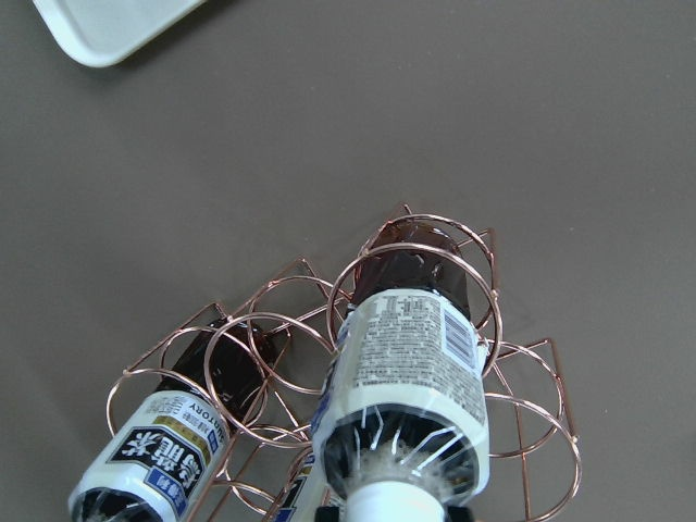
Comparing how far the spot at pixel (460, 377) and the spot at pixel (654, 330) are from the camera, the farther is the spot at pixel (654, 330).
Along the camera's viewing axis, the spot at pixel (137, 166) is 38.6 cm out.
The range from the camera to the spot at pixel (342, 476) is 17.7 cm.
